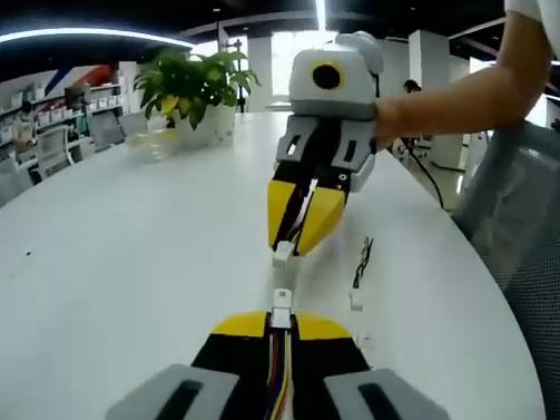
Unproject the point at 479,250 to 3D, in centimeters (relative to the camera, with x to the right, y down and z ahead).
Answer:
(25.3, 5.3, 21.5)

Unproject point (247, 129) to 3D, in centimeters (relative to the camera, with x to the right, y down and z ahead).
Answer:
(-13.8, -33.8, 94.8)

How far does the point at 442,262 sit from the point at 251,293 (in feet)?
0.63

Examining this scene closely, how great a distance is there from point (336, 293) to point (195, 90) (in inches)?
24.26

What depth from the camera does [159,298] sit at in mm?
172

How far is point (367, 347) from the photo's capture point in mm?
130

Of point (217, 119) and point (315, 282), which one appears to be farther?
point (217, 119)

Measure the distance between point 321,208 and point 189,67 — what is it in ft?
2.00

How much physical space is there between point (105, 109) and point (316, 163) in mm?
6658

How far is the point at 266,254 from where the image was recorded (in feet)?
0.74

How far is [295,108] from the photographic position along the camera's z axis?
0.678 feet

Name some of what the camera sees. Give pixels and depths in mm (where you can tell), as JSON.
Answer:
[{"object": "potted plant", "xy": [192, 88], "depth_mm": 552}, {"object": "small white connector", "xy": [281, 308], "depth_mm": 123}, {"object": "spare cable", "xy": [361, 266]}, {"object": "white tabletop", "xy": [97, 261], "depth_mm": 206}]

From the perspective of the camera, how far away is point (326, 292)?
0.591 ft

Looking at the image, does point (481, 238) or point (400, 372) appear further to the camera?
point (481, 238)

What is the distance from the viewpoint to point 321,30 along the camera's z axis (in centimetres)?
432.3

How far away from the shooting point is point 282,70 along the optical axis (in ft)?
16.63

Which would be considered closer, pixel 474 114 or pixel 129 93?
pixel 474 114

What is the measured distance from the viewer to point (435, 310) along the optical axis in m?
0.15
